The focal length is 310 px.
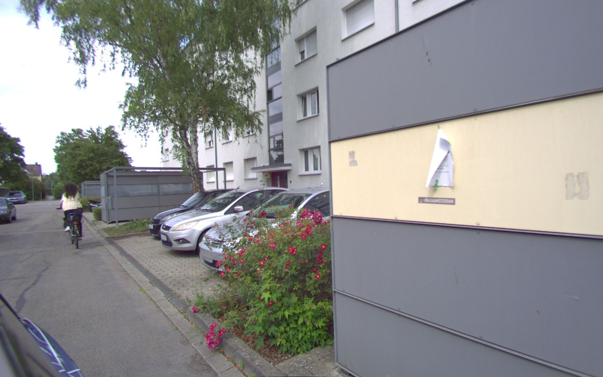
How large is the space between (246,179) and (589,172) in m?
20.0

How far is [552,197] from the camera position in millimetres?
1309

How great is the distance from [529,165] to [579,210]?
0.25 m

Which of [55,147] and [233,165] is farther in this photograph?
[55,147]

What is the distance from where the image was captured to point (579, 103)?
4.03 feet

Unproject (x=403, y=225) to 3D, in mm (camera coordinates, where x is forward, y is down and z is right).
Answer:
(3912, 462, 1336)

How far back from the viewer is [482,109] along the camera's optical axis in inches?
60.9

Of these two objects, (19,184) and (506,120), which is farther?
(19,184)

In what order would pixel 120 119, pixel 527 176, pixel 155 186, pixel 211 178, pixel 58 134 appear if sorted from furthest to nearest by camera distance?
pixel 58 134 > pixel 211 178 > pixel 155 186 > pixel 120 119 > pixel 527 176

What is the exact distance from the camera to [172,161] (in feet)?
111

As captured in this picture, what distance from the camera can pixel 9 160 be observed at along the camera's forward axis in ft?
129

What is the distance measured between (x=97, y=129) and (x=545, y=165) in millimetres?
37299

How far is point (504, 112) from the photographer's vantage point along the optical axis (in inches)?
55.2

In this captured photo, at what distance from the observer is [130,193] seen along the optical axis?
14665 mm

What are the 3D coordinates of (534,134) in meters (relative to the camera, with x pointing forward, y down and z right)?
(1.37, -0.22, 1.04)

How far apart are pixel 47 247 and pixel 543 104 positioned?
11.2 metres

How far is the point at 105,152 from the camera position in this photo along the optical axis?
30679 millimetres

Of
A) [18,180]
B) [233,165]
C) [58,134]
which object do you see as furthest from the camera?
[58,134]

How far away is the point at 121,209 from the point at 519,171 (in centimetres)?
1588

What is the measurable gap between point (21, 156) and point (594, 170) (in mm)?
53146

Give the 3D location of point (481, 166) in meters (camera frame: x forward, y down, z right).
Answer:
(1.56, -0.10, 0.92)

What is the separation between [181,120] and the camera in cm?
1110

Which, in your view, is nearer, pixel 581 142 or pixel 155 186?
pixel 581 142
